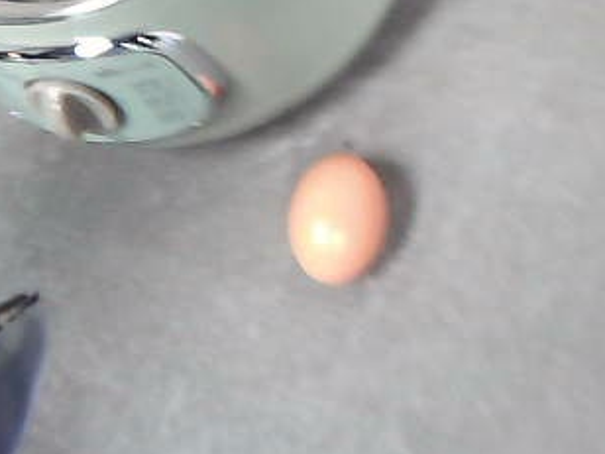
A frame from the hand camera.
Input: 2 cm: is the egg wider than that? Return a boolean. Answer "can't see it" if you can't see it.
Output: True
